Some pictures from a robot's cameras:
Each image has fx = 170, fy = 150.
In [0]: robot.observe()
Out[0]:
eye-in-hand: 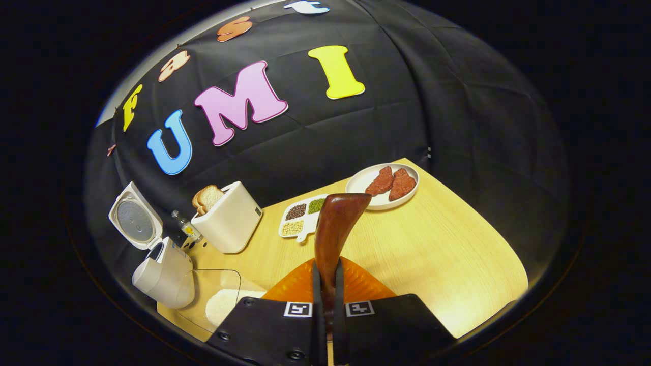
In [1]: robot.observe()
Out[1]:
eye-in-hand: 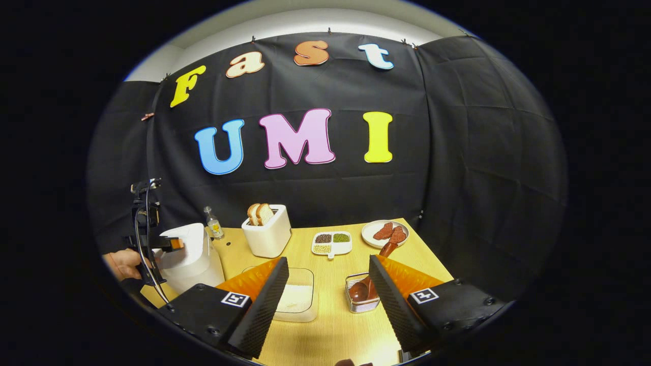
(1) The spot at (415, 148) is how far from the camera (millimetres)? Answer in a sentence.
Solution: In this image, the depth of the spot at (415, 148) is roughly 821 mm.
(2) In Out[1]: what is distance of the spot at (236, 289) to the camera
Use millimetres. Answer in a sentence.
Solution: The distance between the lens and the spot at (236, 289) is 74 mm.
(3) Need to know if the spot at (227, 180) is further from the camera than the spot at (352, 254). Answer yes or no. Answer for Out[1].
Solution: yes
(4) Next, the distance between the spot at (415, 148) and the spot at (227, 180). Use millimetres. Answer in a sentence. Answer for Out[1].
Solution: distance from the spot at (415, 148) to the spot at (227, 180) is roughly 1088 mm
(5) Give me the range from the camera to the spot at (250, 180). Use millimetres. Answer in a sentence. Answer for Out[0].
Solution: Along the camera's viewing axis, the spot at (250, 180) is 650 mm out.
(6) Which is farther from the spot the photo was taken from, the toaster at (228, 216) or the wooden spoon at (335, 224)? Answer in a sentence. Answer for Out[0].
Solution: Checking the toaster at (228, 216) against the wooden spoon at (335, 224), the farther from the camera turns out to be the toaster.
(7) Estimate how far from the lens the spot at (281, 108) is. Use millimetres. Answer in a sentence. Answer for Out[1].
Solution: The distance from the camera to the spot at (281, 108) is 709 mm.
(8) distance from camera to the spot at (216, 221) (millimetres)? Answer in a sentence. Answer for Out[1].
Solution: The distance from the camera to the spot at (216, 221) is 643 mm.
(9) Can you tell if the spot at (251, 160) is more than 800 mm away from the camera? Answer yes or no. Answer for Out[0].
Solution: no
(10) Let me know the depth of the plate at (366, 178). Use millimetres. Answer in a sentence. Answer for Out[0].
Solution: Along the camera's viewing axis, the plate at (366, 178) is 474 mm out.
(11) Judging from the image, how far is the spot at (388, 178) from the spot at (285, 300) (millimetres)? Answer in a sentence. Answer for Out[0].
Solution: The spot at (388, 178) and the spot at (285, 300) sit about 413 mm from each other.
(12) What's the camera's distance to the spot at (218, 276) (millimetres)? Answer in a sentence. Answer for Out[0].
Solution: The spot at (218, 276) has a depth from the camera of 314 mm.
